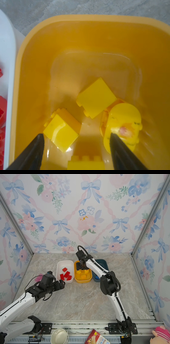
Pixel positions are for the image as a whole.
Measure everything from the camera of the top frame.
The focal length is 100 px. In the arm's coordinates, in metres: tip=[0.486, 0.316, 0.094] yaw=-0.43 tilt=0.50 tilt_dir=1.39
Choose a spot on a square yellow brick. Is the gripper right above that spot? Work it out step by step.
Square yellow brick: at (61, 132)
Going straight down, the gripper lands at: (81, 115)
Offset right in the image ≈ -0.023 m
Offset up in the image ≈ -0.012 m
Image right, in the arm's axes = (cos(yaw), sin(yaw)) = (cos(-0.43), sin(-0.43)) = (0.909, -0.417)
Image up, in the arm's axes = (-sin(yaw), cos(yaw)) = (0.417, 0.909)
Move = offset right × image right + offset up × image up = -0.023 × (0.909, -0.417) + (-0.012) × (0.417, 0.909) = (-0.026, -0.001) m
Goal = tip + move = (0.486, 0.316) + (-0.026, -0.001) = (0.460, 0.315) m
Length of the move = √((-0.026)² + (-0.001)²) = 0.026 m
Lined up (within 0.02 m)? 0.026 ≥ 0.02, so no
